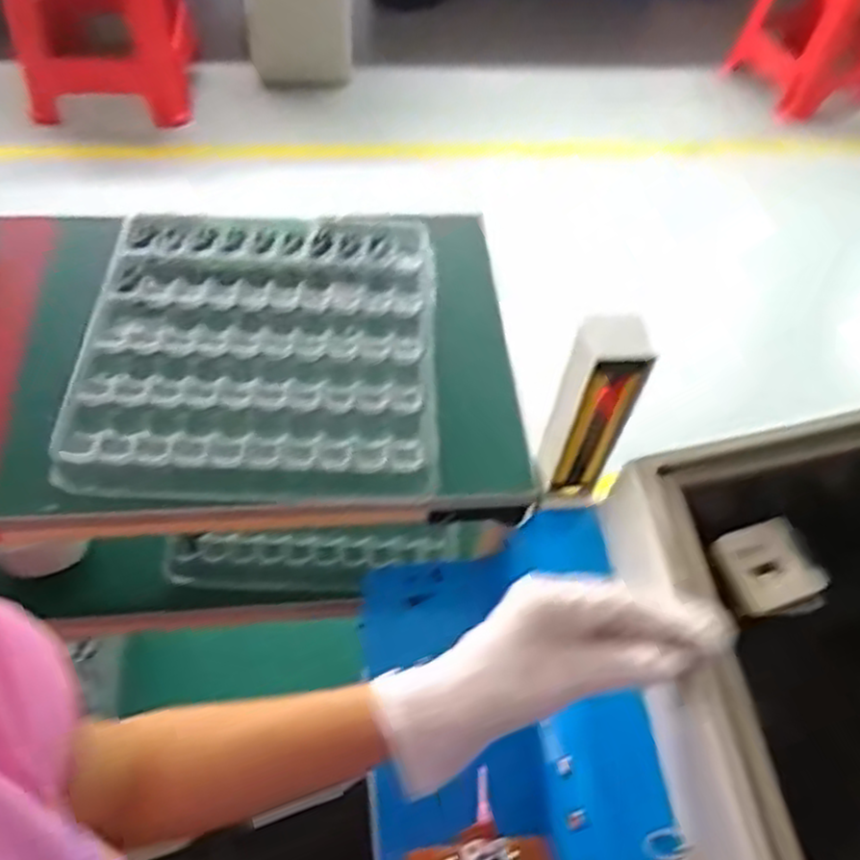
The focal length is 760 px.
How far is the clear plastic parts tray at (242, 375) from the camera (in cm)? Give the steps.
Edge pixels: (49, 443), (438, 443)
Real span: about 29.3 cm
Span in the image = 438 - 49 = 389 px
Distance = focal length * real span / span in the image = 760 * 29.3 / 389 = 57.2 cm
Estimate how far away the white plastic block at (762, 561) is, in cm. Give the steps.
Edge pixels: (752, 524), (795, 615)
Real span: about 6.2 cm
Span in the image = sqrt((795 - 752)^2 + (615 - 524)^2) = 101 px
Distance = focal length * real span / span in the image = 760 * 6.2 / 101 = 46.7 cm
